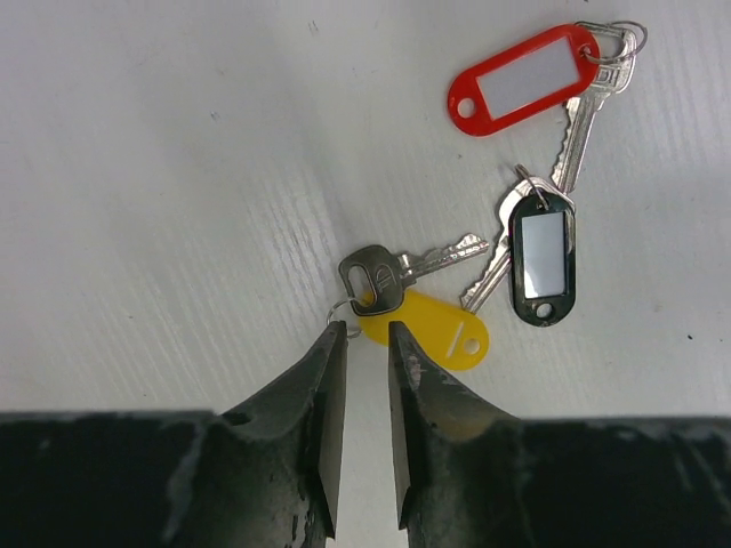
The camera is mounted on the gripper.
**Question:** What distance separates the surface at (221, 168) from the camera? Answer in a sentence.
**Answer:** The distance from the camera to the surface at (221, 168) comes out to 15.2 centimetres.

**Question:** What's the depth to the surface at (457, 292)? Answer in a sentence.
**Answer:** Measured from the camera, the surface at (457, 292) is 16.0 centimetres away.

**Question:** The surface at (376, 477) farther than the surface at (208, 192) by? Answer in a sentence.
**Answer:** Depth-wise, the surface at (376, 477) exceeds the surface at (208, 192) by 2.5 centimetres.

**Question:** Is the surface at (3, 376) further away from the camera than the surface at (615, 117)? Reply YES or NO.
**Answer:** YES

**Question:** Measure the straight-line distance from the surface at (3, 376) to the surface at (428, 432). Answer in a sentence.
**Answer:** The distance of the surface at (3, 376) from the surface at (428, 432) is about 18.9 centimetres.

